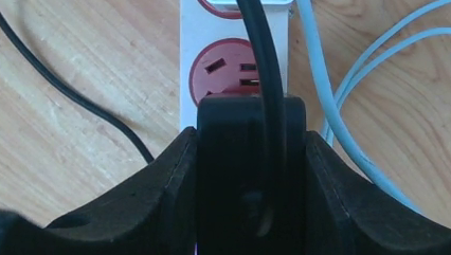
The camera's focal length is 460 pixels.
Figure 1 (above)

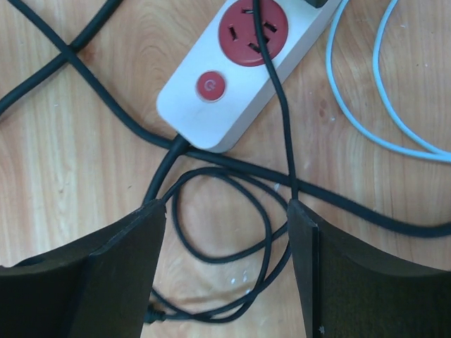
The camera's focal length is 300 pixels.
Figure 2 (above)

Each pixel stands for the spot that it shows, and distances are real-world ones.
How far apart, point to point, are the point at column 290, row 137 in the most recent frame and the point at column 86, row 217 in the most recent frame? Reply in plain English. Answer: They're about 0.152 meters apart.
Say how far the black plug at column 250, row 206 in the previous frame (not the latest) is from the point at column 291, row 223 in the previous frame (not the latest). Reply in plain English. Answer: Approximately 0.012 meters.
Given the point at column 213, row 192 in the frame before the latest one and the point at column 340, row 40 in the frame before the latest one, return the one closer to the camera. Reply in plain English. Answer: The point at column 213, row 192 in the frame before the latest one sits closer.
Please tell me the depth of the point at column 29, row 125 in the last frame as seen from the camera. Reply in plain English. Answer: Close to 0.231 meters.
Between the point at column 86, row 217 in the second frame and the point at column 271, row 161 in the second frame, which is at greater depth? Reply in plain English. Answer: Looks like the point at column 86, row 217 in the second frame.
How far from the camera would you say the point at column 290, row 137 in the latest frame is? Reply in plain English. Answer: Roughly 0.176 meters from the viewpoint.
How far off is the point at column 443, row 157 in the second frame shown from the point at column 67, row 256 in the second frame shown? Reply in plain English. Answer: About 0.174 meters, straight-line.
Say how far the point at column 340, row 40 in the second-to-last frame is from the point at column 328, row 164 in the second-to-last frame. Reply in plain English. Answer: Somewhere around 0.113 meters.
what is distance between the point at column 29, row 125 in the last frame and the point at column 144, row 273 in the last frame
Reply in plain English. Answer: approx 0.177 meters
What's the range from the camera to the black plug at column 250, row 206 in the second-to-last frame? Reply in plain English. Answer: Roughly 0.127 meters.
